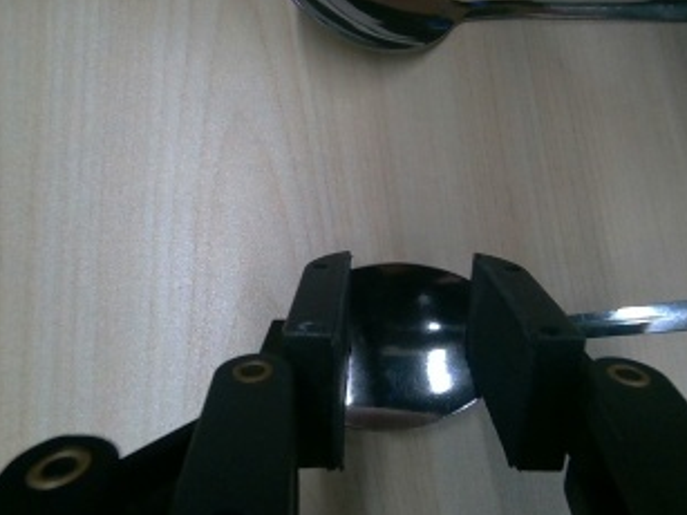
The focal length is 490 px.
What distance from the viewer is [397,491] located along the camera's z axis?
0.108 meters

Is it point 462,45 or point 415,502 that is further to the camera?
point 462,45

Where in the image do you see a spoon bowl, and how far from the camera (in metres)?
(403, 345), 0.093 metres

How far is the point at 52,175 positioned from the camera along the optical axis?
0.385ft

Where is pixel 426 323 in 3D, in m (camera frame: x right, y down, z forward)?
(0.016, 0.013, 0.093)

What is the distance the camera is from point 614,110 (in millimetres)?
130

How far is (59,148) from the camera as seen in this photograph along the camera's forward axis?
11.9 cm

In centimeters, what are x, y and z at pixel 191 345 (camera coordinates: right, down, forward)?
(-3.4, 2.0, 11.1)

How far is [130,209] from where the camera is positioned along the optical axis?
0.383 feet

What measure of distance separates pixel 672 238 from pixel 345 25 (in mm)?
99

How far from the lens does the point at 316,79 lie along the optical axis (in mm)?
126

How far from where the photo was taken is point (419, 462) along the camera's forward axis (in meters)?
0.109

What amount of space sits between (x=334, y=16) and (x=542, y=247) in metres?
0.076

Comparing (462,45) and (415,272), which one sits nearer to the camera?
(415,272)

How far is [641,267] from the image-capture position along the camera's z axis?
0.121m

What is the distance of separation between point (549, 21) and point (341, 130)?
0.069 meters

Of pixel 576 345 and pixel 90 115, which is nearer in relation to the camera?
pixel 576 345

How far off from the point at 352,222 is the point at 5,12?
10.2 centimetres
